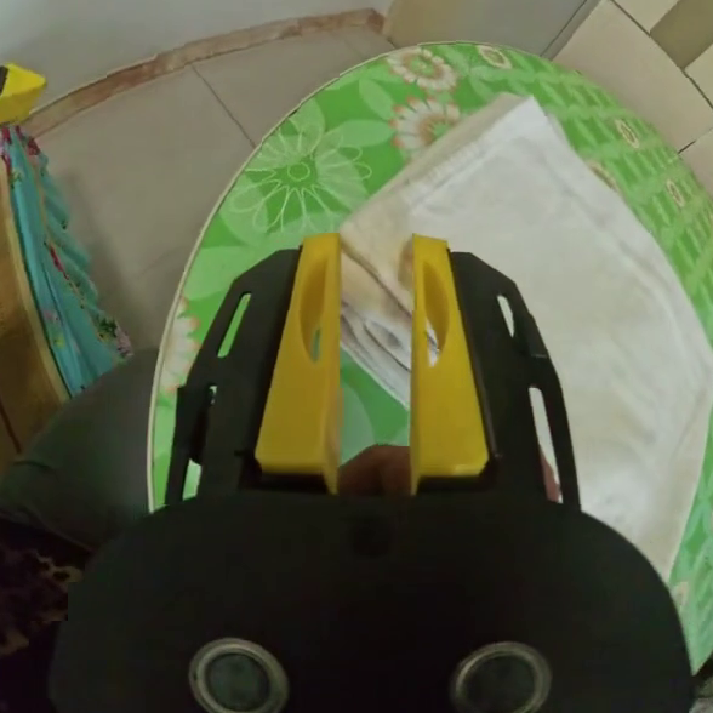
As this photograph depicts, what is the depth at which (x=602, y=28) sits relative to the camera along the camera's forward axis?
546 millimetres

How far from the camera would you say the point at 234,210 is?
254 mm

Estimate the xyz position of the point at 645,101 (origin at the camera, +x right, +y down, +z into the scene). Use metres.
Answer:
(0.914, -0.753, 0.624)

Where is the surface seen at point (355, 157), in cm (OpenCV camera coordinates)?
(-0.3, -18.7, 29.0)

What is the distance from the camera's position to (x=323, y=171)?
279mm

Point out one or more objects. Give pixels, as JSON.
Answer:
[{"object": "white pants", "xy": [572, 296]}, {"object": "worktop", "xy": [280, 174]}]

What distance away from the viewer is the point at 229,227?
252 millimetres

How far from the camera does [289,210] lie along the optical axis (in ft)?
0.870

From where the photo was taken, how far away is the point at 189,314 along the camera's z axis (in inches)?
9.33

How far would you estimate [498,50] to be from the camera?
403mm

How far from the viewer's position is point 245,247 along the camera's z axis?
9.95 inches
